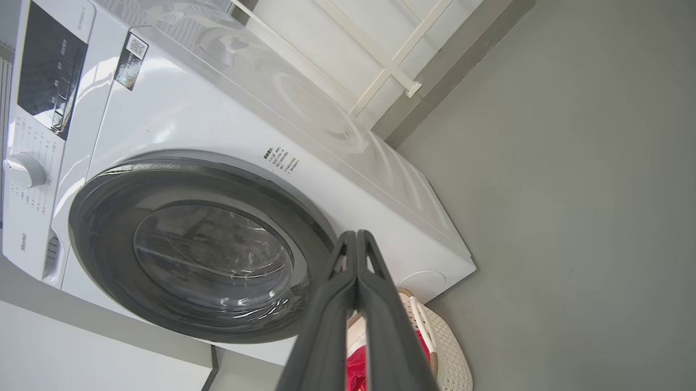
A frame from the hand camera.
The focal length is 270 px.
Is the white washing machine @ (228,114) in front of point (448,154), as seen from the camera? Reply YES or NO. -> YES
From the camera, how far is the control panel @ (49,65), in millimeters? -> Roughly 330 mm from the viewpoint.
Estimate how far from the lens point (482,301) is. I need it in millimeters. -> It's about 570 mm away.
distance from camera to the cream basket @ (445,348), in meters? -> Somewhere near 0.463 m.
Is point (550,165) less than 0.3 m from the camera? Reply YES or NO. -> NO
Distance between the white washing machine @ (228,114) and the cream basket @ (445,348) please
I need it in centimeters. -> Estimated: 51.6 cm.
